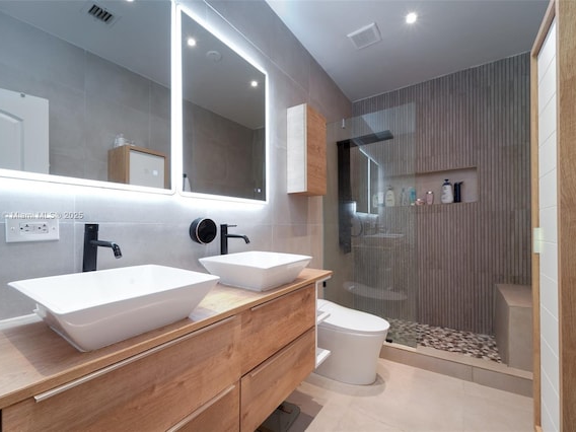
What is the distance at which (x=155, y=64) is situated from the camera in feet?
4.08

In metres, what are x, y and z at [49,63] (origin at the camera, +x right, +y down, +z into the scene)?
(-0.83, -0.53, 0.92)

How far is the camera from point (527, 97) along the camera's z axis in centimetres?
258

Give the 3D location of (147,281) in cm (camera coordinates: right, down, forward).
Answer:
(-53, 25, 100)

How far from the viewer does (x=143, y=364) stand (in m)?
0.66

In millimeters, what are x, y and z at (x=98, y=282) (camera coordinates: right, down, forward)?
(-643, 226, 899)

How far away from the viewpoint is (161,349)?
696 millimetres

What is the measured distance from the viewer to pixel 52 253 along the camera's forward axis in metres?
0.89

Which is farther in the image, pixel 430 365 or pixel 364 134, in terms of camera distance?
pixel 364 134

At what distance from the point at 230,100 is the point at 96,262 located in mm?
1167

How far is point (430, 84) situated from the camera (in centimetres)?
307

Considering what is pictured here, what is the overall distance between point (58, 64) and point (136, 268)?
0.78 m

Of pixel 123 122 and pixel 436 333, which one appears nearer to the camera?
pixel 123 122

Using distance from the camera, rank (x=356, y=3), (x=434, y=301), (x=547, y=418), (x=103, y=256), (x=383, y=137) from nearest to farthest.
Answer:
(x=103, y=256) < (x=547, y=418) < (x=356, y=3) < (x=383, y=137) < (x=434, y=301)

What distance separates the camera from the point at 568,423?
37.6 inches

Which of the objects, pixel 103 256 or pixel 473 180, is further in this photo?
pixel 473 180

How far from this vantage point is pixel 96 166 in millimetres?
1022

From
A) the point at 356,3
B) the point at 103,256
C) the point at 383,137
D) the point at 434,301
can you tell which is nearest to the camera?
the point at 103,256

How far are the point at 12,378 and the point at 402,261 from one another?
8.11ft

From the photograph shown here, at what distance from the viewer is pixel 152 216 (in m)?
1.19

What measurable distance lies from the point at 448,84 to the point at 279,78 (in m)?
2.02

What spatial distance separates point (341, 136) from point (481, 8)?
4.45ft

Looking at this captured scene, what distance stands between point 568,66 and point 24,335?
74.2 inches
